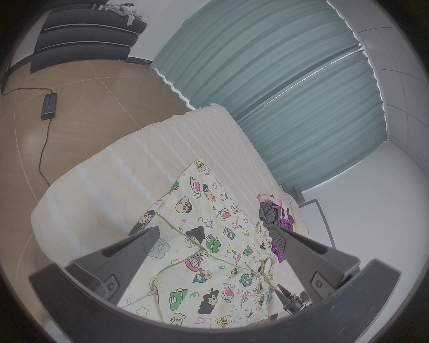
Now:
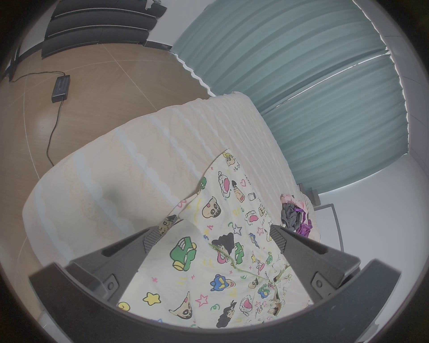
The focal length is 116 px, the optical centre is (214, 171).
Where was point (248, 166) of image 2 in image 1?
[220, 171]
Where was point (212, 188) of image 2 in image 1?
[184, 189]
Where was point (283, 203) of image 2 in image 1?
[261, 203]
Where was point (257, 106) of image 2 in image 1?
[235, 114]
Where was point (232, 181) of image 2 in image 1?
[204, 184]
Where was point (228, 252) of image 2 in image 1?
[199, 242]
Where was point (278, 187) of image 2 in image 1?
[254, 188]
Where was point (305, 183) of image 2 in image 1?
[287, 183]
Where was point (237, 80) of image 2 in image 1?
[214, 91]
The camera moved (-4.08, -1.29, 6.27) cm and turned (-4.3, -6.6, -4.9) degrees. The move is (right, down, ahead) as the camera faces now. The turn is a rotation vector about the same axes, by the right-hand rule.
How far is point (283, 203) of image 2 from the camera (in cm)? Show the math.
Same point in image 1: (261, 203)
Lens distortion: too large to triangulate
Estimated depth: about 56.5 cm
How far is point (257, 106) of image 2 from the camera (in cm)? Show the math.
Same point in image 1: (235, 114)
Lens distortion: too large to triangulate
Estimated depth: about 132.4 cm
